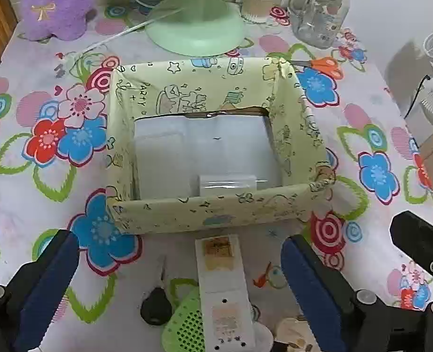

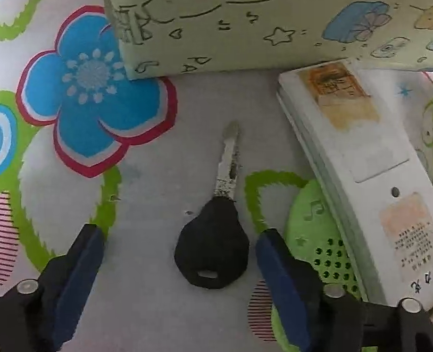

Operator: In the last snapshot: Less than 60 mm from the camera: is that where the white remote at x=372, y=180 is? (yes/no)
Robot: no
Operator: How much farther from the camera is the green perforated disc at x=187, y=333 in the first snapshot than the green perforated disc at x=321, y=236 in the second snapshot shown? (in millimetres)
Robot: 129 mm
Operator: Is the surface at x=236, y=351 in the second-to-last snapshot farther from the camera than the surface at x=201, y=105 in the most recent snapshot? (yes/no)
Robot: yes
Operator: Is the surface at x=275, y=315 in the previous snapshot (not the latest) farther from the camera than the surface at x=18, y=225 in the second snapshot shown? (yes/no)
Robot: yes
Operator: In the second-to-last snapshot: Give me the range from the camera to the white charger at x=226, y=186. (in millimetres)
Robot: about 278 mm
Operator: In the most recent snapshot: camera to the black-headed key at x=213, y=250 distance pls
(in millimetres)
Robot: about 118 mm
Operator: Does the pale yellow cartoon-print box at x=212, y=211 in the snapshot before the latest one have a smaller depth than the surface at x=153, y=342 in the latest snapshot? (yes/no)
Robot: no
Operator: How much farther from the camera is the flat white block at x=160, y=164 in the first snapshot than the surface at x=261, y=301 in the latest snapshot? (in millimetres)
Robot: 173 mm
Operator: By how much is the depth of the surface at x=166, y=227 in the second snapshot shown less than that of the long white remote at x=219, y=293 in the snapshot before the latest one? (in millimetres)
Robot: 131 mm
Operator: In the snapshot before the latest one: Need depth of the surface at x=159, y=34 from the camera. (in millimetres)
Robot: about 423 mm
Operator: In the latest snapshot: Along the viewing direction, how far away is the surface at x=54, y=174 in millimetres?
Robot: about 119 mm
